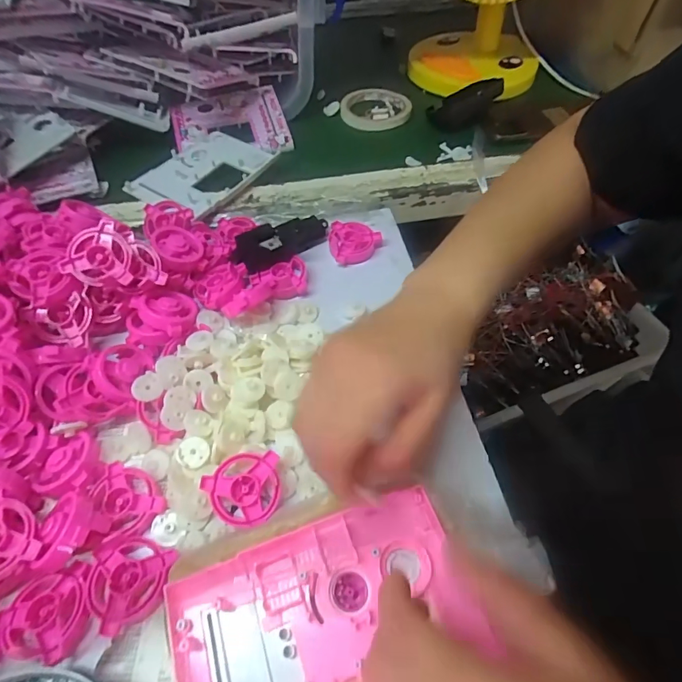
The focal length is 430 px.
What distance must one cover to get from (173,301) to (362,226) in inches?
8.09

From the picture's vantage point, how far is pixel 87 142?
554mm

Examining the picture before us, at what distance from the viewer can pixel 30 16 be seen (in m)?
0.47

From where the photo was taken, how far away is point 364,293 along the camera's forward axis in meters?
0.43

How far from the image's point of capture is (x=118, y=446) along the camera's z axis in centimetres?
33.4

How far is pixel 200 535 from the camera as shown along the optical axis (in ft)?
0.96

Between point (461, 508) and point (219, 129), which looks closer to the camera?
point (461, 508)

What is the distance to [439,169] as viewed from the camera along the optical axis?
1.696 ft

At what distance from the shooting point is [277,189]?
49.8 cm

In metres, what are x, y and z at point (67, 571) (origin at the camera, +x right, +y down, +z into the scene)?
(-0.176, 0.148, 0.279)

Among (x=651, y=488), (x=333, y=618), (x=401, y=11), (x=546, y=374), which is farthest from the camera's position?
(x=401, y=11)

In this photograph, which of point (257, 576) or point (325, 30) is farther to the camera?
point (325, 30)

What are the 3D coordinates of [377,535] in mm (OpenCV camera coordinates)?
(23, 120, 268)

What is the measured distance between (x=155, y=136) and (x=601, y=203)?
522 millimetres

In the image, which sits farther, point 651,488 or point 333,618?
point 651,488

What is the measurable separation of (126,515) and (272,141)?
46.5cm

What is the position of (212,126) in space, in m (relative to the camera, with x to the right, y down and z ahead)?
(-0.166, -0.277, 0.561)

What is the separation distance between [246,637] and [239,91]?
62.2 cm

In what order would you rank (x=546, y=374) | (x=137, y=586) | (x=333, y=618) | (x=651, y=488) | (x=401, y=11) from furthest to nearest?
(x=401, y=11) → (x=546, y=374) → (x=651, y=488) → (x=137, y=586) → (x=333, y=618)

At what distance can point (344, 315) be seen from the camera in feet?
1.33

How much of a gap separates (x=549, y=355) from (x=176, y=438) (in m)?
0.57

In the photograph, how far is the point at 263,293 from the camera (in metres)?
0.38

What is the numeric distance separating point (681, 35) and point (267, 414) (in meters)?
0.72
